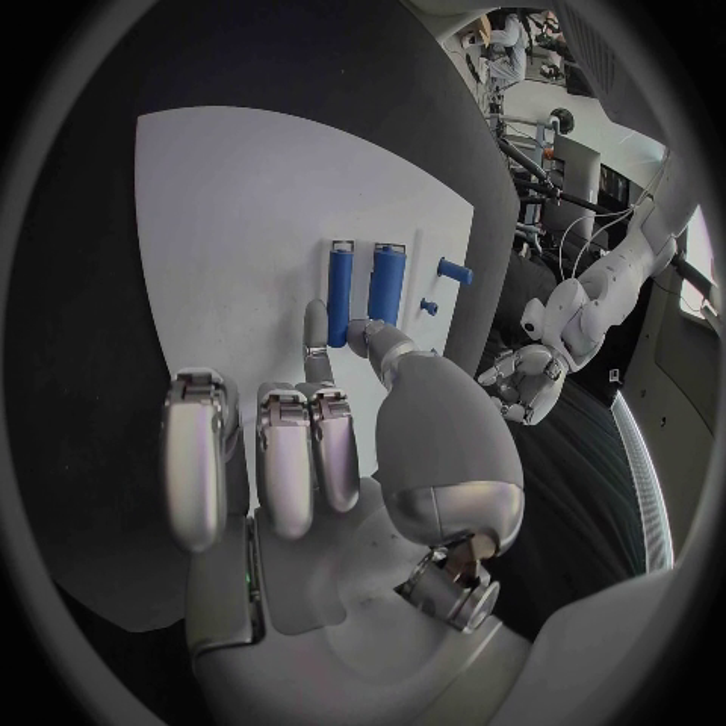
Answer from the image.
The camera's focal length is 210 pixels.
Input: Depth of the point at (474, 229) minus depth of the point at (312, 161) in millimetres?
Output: 194 mm
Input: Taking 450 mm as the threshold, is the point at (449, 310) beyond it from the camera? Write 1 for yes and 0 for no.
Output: 0
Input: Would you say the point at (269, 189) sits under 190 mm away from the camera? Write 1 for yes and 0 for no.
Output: 1
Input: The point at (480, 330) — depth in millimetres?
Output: 535 mm
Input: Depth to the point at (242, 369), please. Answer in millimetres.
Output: 129 mm
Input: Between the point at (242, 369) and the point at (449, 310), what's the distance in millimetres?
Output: 310 mm
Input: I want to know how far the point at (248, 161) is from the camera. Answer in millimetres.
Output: 84 mm
